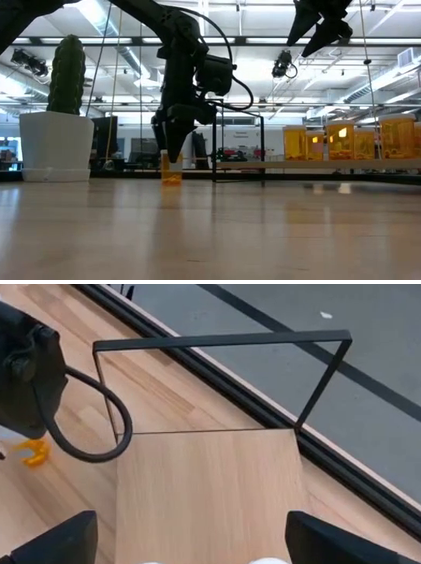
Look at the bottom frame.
Check whether the orange bottle at column 35, row 454 lies right of the TCP. Answer yes or no.
Answer:
No.
Depth estimate for the orange bottle at column 35, row 454, please.
Answer:
Approx. 430 millimetres.
